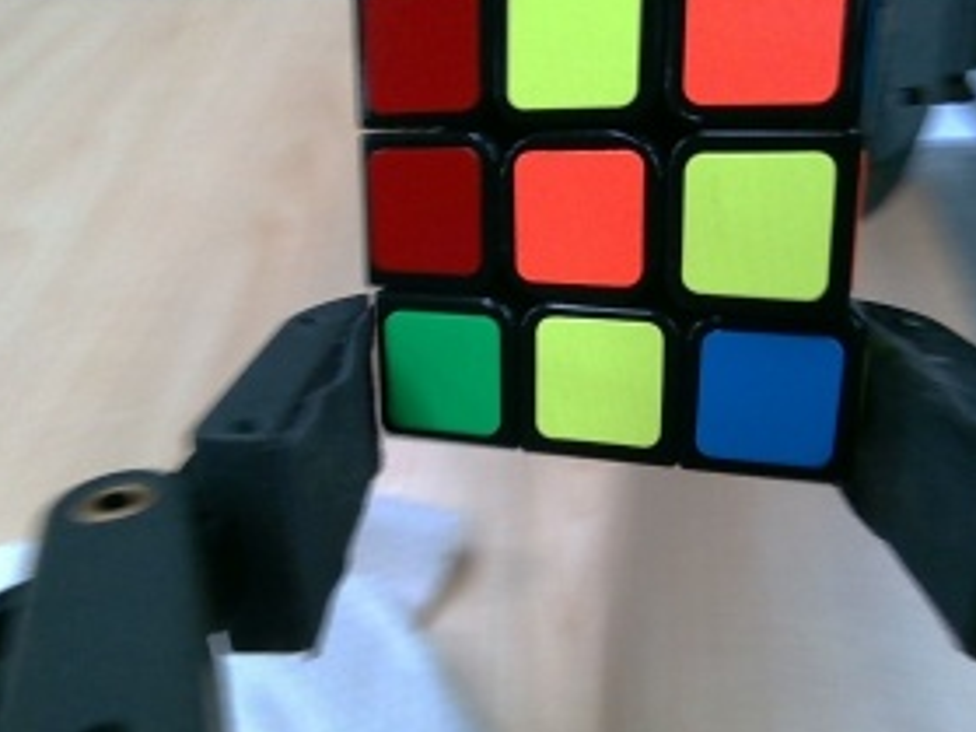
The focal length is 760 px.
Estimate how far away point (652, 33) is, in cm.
7.7
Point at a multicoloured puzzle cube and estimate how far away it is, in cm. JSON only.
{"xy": [613, 82], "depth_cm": 8.0}
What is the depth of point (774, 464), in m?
0.087
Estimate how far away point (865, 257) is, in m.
0.272
